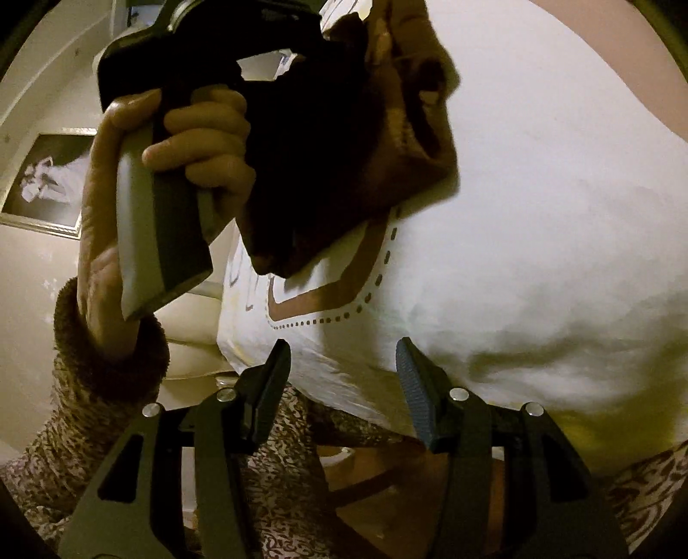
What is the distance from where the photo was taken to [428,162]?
0.092 meters

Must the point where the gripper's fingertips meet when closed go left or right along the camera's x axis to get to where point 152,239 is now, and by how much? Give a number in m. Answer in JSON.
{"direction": "left", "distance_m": 0.058}

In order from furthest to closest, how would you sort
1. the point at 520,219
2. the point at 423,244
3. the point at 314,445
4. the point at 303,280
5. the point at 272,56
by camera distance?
the point at 272,56, the point at 314,445, the point at 303,280, the point at 423,244, the point at 520,219

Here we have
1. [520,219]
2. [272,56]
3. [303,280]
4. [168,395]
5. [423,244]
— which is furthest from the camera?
[272,56]

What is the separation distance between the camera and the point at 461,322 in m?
0.085

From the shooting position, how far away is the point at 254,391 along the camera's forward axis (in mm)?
76

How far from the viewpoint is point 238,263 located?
78.6cm

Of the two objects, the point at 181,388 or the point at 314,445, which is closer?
the point at 314,445

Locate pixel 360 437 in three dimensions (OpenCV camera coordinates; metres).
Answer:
(0.036, 0.325, 0.471)

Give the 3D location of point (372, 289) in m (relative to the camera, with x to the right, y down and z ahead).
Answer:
(0.015, 0.005, 0.131)

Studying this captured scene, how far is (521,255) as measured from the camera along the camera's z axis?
0.062 m

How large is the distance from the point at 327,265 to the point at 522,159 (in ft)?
0.458

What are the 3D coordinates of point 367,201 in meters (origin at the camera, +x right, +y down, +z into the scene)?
(0.013, -0.040, 0.131)

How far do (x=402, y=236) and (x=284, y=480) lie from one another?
0.371 metres

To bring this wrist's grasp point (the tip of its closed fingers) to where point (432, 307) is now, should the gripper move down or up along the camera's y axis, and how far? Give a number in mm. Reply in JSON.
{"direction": "up", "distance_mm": 26}

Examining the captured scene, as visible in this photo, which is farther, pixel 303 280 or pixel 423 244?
pixel 303 280

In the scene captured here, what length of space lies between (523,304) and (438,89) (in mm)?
103

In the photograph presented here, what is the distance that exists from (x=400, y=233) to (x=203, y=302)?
1093mm

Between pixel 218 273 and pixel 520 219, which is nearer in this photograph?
pixel 520 219

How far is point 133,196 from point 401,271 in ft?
0.348

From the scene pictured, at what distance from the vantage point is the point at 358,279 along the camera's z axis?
0.143 m

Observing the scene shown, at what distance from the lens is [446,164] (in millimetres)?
90

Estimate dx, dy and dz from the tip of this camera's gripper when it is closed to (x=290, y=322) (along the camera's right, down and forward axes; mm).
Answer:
(-50, 5, 117)

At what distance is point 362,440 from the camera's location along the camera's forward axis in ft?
1.554

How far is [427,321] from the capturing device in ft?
0.326

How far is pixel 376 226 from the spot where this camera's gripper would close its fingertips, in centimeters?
6.6
